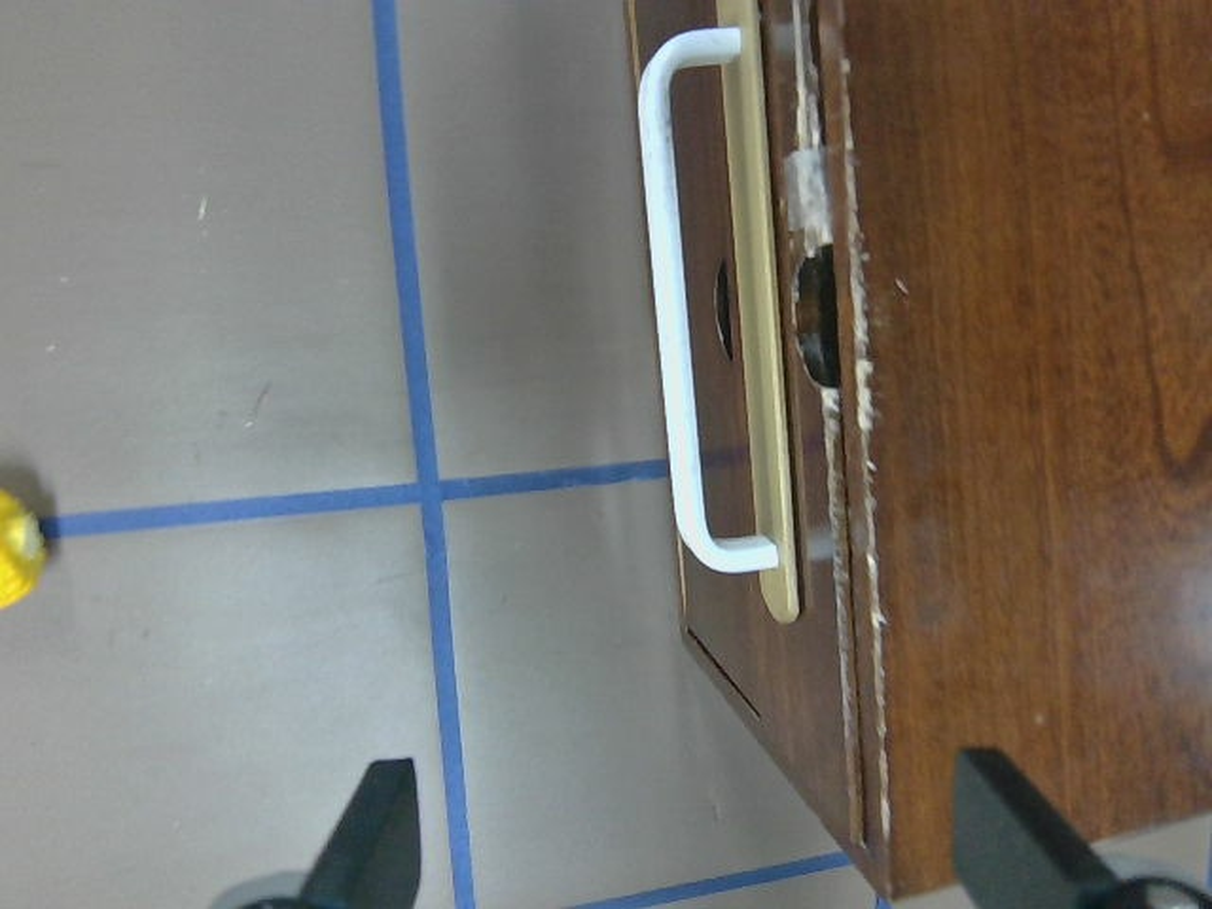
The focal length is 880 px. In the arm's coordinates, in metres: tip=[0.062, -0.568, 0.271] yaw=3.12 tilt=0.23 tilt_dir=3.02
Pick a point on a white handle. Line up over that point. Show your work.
White handle: pixel (709, 46)
Where the gripper would land: (510, 502)
Gap right in the image ≈ 0.045 m
Gap up in the image ≈ 0.163 m
Image right, in the arm's axes = (cos(yaw), sin(yaw)) = (cos(3.12), sin(3.12)) = (-1.000, 0.022)
Image up, in the arm's axes = (-sin(yaw), cos(yaw)) = (-0.022, -1.000)
Move = gap right · image right + gap up · image up = 0.045 · (-1.000, 0.022) + 0.163 · (-0.022, -1.000) = (-0.049, -0.162) m
Goal = tip + move = (0.062, -0.568) + (-0.049, -0.162) = (0.013, -0.730) m
Distance to move = √((-0.049)² + (-0.162)²) = 0.169 m
Lined up already (within 0.02 m)? 0.169 ≥ 0.02, so no
